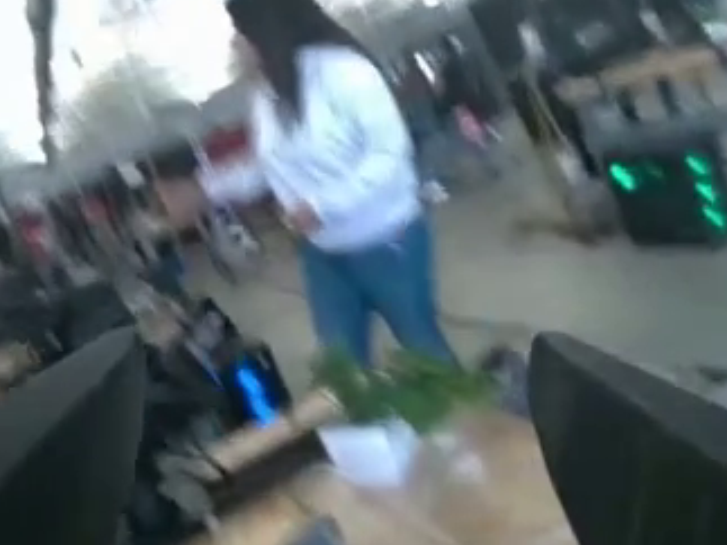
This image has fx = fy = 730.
How far back from the lens is the spot at pixel (x=478, y=516)?
1) 1.25 m 2) 0.61 m 3) 0.30 m

2)

How much greater is the camera distance to the spot at pixel (x=566, y=275) than to the spot at pixel (x=66, y=480)?
1) 11.81 m 2) 2.14 m 3) 3.78 m 4) 6.68 m

3)

Could you estimate how far the spot at pixel (x=665, y=183) is from the camera?
1) 1.65 m 2) 3.60 m

2)

Is the spot at pixel (x=662, y=21) less than 5.1 m from the camera?
1) Yes 2) No

1)

how far apart the spot at pixel (x=66, y=480) and the spot at pixel (x=478, y=516)
1) 0.87 m 2) 0.58 m

2)

